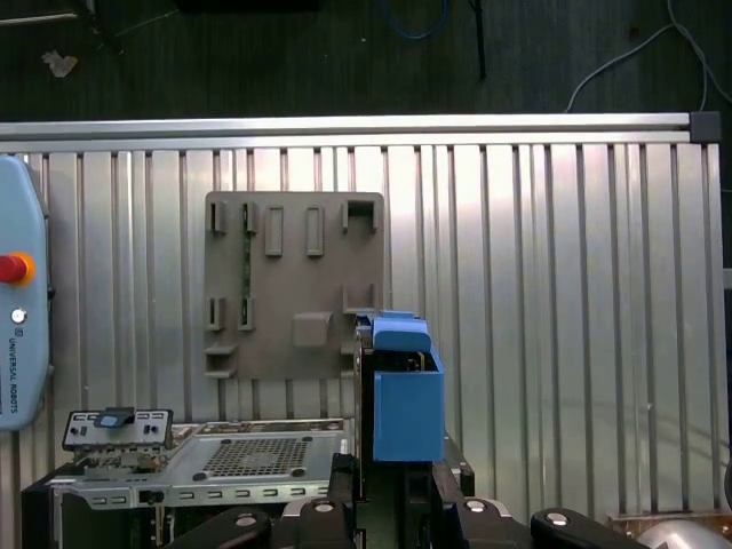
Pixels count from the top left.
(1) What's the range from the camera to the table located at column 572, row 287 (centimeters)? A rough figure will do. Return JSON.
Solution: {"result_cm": 54}
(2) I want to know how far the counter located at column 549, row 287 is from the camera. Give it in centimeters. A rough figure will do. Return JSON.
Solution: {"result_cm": 54}
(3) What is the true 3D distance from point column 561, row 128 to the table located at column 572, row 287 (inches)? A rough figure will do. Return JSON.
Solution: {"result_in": 8}
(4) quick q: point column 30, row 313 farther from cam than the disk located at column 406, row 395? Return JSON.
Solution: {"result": true}
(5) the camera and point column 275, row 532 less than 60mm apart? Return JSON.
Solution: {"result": false}
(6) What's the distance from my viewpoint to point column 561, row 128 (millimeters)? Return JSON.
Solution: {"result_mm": 548}
